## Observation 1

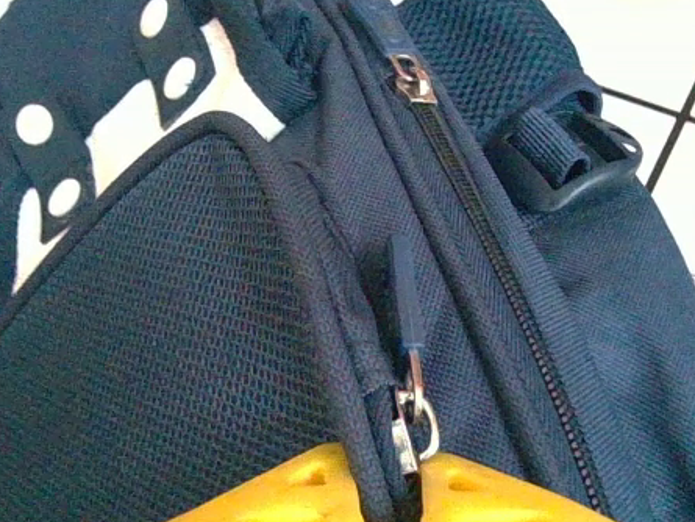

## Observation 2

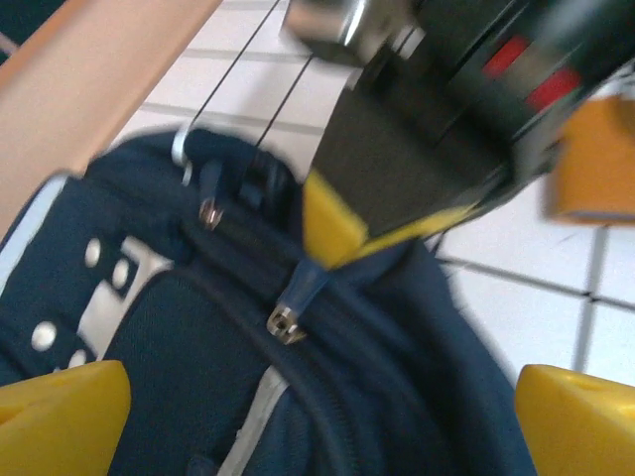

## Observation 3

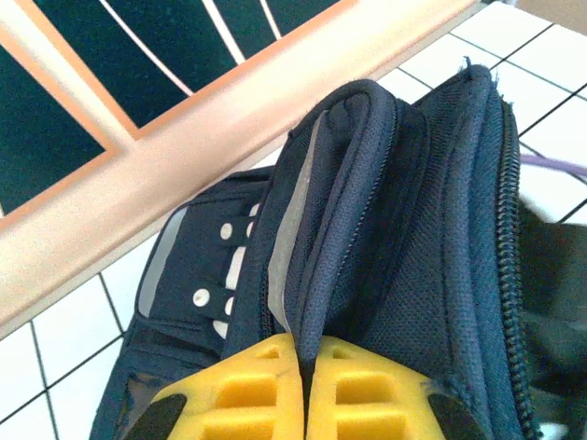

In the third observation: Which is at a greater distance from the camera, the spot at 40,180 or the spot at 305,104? spot at 305,104
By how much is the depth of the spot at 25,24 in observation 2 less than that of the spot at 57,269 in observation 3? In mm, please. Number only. 72
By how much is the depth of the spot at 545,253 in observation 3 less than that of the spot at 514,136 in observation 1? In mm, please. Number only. 59
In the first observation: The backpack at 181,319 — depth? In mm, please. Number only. 139
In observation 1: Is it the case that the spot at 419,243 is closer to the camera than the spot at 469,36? Yes.
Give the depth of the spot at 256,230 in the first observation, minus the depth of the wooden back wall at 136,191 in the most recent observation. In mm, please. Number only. -332
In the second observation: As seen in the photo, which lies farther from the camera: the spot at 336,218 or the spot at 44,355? spot at 44,355
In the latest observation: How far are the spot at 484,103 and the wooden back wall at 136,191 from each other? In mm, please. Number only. 449
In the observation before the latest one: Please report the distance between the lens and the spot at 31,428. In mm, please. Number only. 64
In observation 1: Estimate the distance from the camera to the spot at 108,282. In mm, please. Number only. 155
